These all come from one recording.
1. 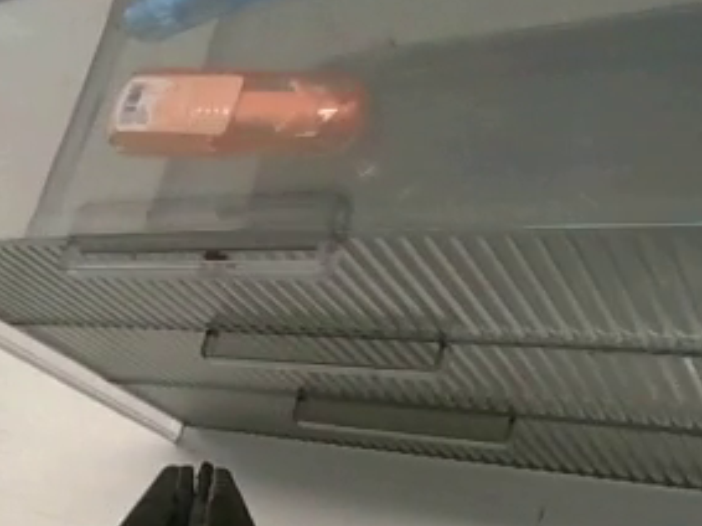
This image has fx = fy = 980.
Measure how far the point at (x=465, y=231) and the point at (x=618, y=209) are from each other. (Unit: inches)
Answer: Approximately 1.0 inches
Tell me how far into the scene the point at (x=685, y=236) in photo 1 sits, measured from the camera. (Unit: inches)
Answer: Approximately 6.4 inches
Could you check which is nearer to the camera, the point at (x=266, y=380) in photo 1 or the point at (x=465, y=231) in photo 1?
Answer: The point at (x=465, y=231) in photo 1
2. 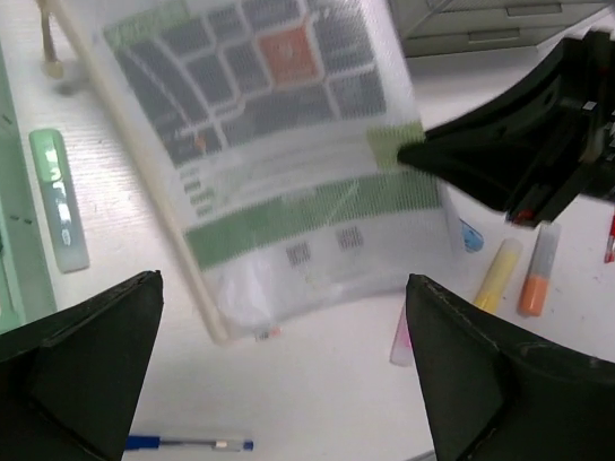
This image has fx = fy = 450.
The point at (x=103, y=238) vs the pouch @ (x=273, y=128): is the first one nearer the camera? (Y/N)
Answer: N
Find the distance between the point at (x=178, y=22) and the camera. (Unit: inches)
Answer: Approximately 11.1 inches
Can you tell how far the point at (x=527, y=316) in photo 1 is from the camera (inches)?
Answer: Approximately 8.1 inches
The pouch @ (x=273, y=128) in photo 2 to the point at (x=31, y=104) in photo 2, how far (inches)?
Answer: Approximately 8.5 inches
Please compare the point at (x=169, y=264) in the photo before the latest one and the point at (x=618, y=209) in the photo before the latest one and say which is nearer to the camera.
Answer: The point at (x=618, y=209) in the photo before the latest one
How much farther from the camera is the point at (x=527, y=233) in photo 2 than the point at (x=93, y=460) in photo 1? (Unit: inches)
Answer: 5.4 inches
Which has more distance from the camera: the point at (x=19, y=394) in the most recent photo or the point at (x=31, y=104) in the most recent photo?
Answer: The point at (x=31, y=104) in the most recent photo
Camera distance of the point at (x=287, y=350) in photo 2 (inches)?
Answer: Approximately 16.8 inches
